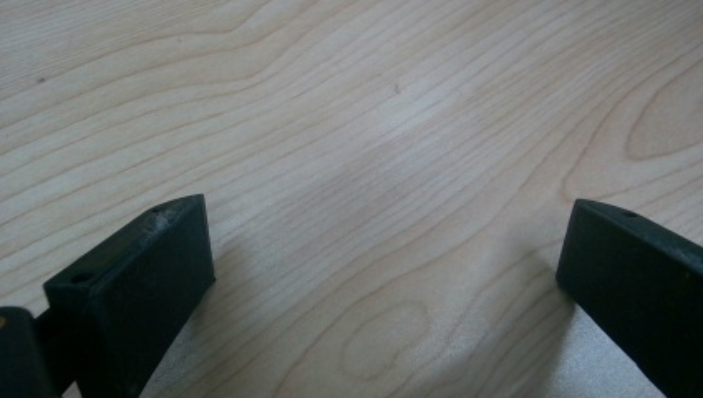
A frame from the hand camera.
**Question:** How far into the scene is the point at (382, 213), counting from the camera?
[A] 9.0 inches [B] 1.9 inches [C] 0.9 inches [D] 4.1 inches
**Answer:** [D]

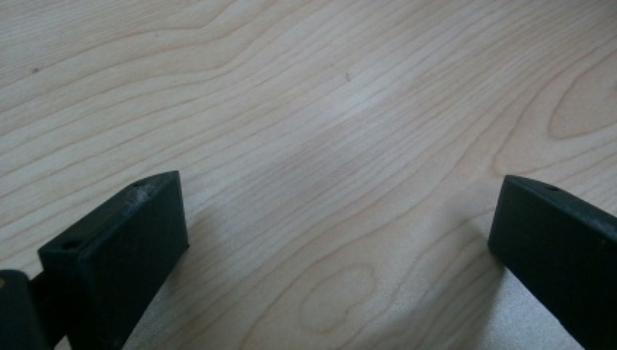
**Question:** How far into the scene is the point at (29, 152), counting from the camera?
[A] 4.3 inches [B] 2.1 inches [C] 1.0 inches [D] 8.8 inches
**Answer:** [A]

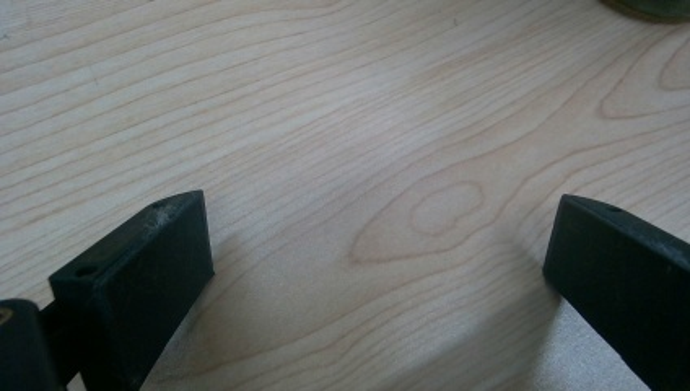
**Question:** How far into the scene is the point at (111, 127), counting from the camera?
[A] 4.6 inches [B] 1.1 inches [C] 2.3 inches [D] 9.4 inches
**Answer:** [A]

